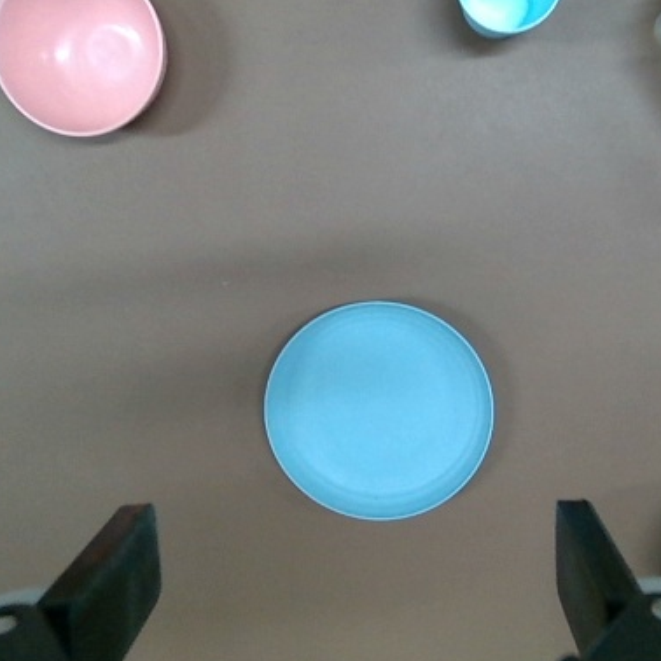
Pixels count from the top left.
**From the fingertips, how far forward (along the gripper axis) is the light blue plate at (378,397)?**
about 17.1 inches

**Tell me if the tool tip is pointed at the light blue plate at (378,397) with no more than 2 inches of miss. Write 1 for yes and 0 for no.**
0

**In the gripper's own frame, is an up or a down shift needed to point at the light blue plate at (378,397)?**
down

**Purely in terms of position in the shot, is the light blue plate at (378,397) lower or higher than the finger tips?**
higher

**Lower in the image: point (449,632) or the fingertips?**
point (449,632)

